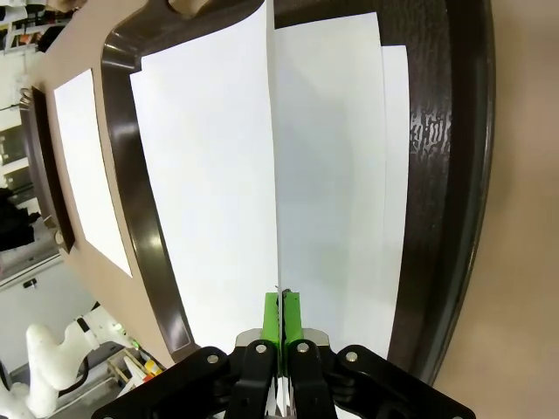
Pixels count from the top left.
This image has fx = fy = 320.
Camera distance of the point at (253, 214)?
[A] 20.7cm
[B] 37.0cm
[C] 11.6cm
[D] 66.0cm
A
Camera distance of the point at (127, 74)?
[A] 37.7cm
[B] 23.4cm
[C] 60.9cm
B
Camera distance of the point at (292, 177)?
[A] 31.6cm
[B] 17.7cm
B
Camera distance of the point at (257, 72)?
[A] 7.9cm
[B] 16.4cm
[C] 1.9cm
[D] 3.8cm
B
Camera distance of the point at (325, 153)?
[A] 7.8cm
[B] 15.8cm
B
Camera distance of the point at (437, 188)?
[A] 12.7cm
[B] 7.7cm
A
